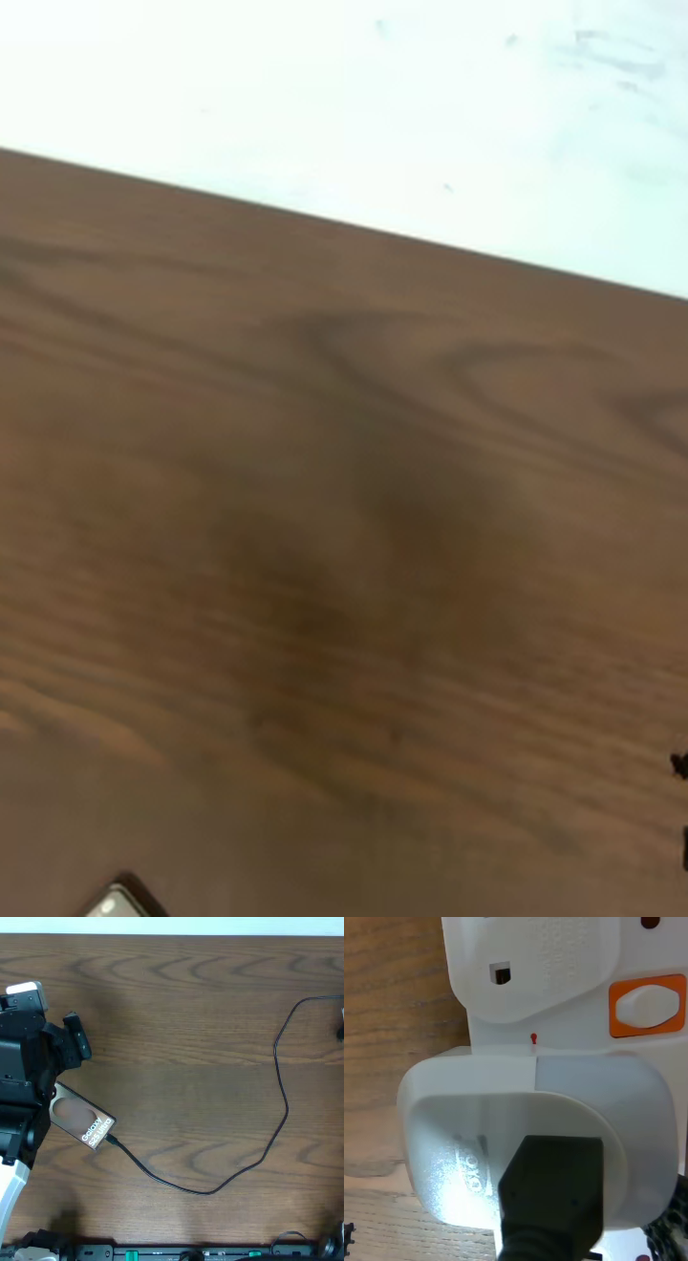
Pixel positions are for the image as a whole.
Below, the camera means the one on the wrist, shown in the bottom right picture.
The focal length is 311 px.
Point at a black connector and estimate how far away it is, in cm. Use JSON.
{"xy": [551, 1194], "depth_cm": 4.7}
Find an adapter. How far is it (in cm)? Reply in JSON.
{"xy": [536, 1137], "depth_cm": 6.9}
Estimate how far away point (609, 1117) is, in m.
0.065
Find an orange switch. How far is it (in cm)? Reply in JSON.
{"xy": [650, 1007], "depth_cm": 8.6}
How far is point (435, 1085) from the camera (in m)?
0.078
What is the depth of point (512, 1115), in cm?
7.1
